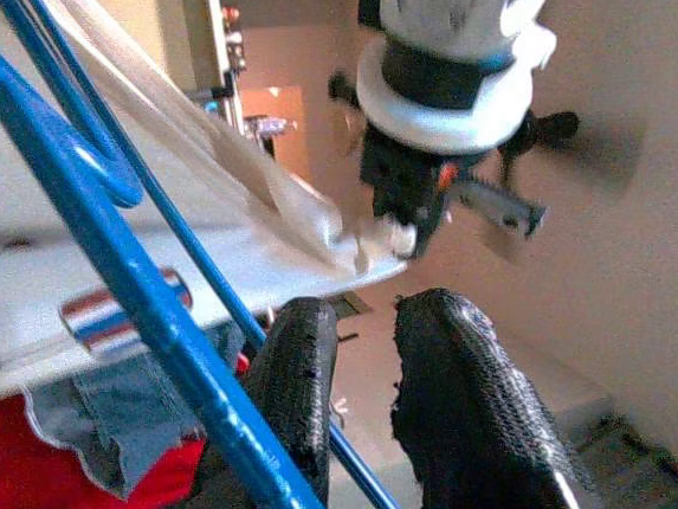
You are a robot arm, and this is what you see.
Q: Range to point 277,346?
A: 74 millimetres or so.
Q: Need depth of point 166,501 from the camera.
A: Approximately 817 millimetres.
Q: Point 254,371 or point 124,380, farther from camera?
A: Point 124,380 sits farther back.
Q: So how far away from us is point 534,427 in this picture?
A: Maybe 61 millimetres.
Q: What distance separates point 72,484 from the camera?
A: That's 807 millimetres.
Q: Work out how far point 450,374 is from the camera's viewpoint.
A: 72 millimetres.
